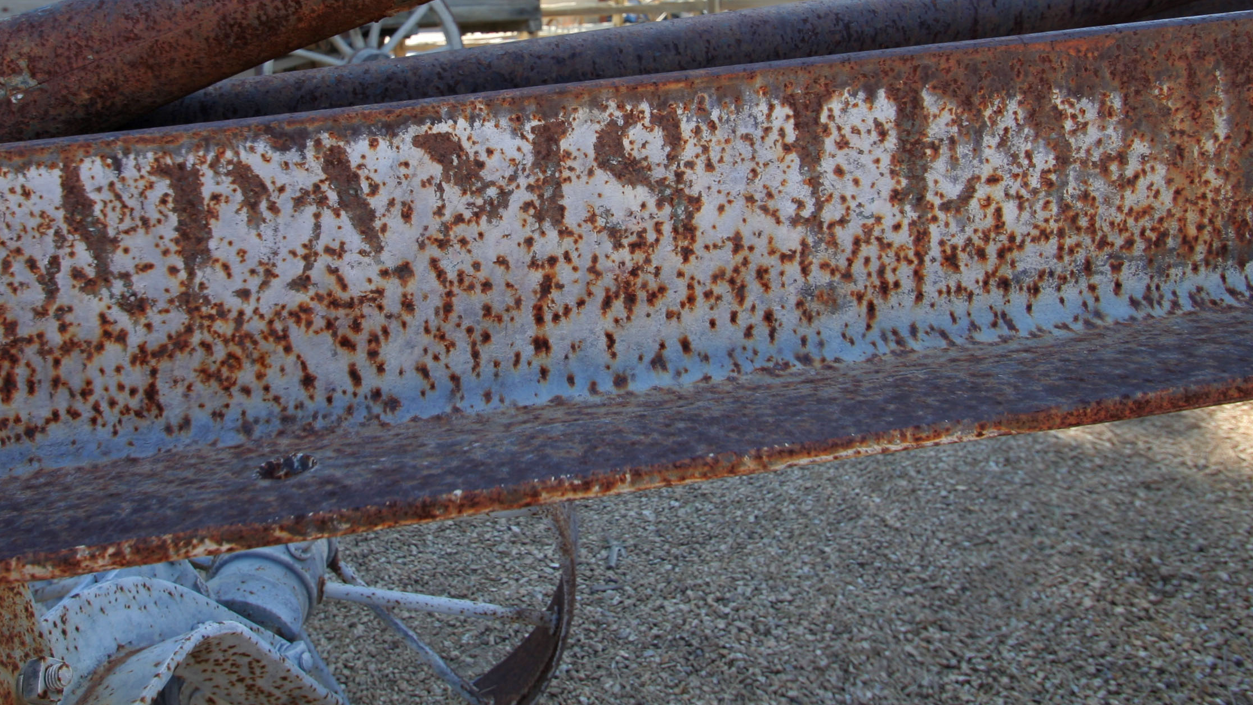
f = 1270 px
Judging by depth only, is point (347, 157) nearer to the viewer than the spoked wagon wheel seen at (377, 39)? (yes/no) Yes
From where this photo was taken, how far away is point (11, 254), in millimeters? 964 millimeters
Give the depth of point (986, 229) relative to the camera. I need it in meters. 1.023 meters
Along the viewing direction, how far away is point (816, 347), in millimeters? 1010 millimeters
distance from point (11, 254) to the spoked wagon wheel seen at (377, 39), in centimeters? 375.1 centimeters
